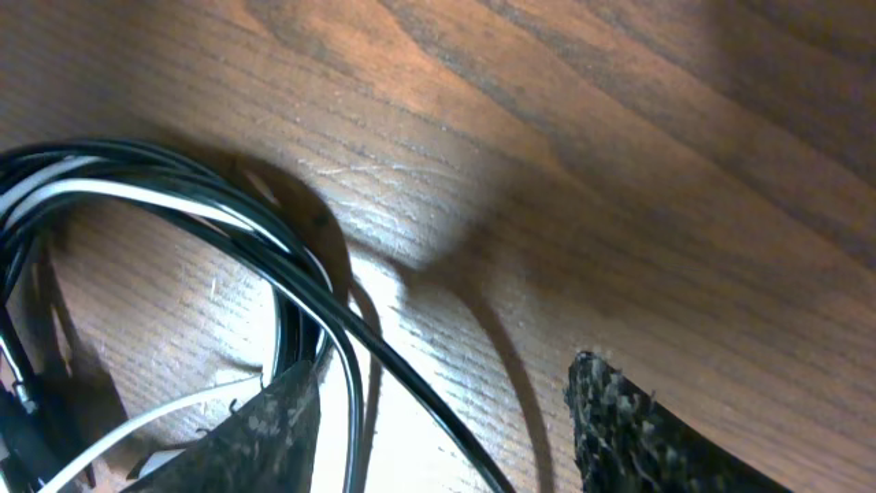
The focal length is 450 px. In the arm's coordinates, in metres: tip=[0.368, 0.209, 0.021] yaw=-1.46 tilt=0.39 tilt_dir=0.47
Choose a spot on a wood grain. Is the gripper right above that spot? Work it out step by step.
Wood grain: pixel (585, 163)
Going straight down, the gripper lands at: (449, 362)
Error right in the picture: about 0.034 m
Error up in the picture: about 0.055 m
Picture right, in the arm's axes = (cos(yaw), sin(yaw)) = (cos(-1.46), sin(-1.46)) = (0.111, -0.994)
Picture up, in the arm's axes = (-sin(yaw), cos(yaw)) = (0.994, 0.111)
Move = error right * picture right + error up * picture up = 0.034 * (0.111, -0.994) + 0.055 * (0.994, 0.111) = (0.058, -0.028) m
Goal = tip + move = (0.368, 0.209) + (0.058, -0.028) = (0.426, 0.181) m
Length of the move = sqrt(0.058^2 + (-0.028)^2) = 0.064 m
Lined up (within 0.02 m)? 0.064 >= 0.02, so no
